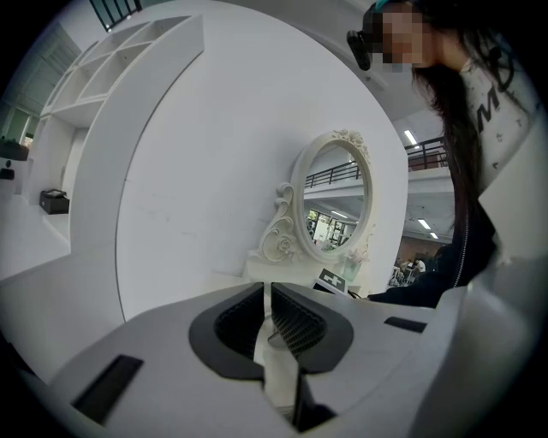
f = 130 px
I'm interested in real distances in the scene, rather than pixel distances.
Distance between point (367, 190) and point (263, 269) please -> Looks like 65.9cm.
Say the depth of point (367, 190). -> Estimated at 59.4cm.
How far does the camera sit from point (189, 150)? -> Close to 41.2cm.
I need to know: is point (254, 224) over 70cm from the camera? True or false? -> False
Estimate the true distance between point (161, 143) and point (254, 224). -> Looks like 51.0cm.
how far away is point (184, 294) from the camera in this shot -> Looks like 43.6cm.
Please compute the straight-line distance between point (189, 150) and point (242, 112). -> Around 26.6cm.
Find the depth of point (242, 112). -> About 43.8cm from the camera.
